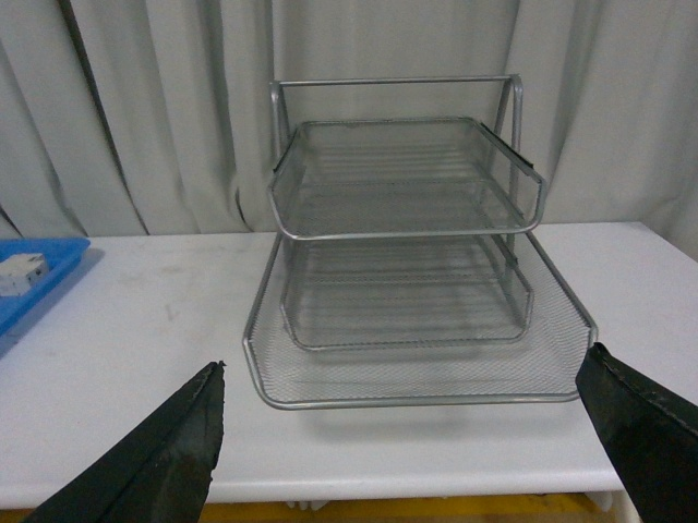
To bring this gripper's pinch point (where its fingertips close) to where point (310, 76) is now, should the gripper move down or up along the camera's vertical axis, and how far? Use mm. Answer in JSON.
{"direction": "up", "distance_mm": 288}

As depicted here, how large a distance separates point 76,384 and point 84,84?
41.0 cm

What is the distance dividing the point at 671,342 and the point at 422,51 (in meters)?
0.476

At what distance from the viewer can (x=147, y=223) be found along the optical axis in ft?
2.345

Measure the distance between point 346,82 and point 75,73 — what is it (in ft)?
1.206

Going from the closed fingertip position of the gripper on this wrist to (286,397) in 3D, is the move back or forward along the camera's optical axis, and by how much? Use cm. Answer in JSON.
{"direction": "forward", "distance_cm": 22.1}

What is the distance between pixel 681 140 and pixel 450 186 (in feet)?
1.142

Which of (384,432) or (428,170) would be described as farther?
(428,170)

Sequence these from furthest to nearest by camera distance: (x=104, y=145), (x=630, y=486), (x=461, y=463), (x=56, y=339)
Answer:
(x=104, y=145) → (x=56, y=339) → (x=461, y=463) → (x=630, y=486)

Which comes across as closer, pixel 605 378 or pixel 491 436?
pixel 605 378

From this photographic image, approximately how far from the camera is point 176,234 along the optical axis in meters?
0.739

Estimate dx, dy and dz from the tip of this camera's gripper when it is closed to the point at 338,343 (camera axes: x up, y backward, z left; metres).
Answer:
(-0.063, -0.385, 0.020)

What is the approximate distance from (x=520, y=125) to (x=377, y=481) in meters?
0.511

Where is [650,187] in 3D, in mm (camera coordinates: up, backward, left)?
(127, -689, -482)

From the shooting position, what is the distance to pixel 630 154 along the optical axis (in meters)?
0.657

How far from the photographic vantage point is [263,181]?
2.228ft

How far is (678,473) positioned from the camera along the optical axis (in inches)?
2.88

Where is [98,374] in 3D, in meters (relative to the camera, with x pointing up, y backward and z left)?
(-0.118, -0.473, 0.276)

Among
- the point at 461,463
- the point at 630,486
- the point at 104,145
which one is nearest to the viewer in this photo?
the point at 630,486

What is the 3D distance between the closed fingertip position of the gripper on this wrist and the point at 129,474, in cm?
5.5

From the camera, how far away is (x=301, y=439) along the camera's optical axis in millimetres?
391

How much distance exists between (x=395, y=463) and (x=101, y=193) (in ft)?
1.976

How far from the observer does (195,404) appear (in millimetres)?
83

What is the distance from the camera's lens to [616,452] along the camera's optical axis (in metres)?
0.088

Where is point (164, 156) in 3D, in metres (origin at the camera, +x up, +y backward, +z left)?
(0.170, -0.662, 0.284)

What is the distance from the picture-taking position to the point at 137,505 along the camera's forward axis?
66 mm
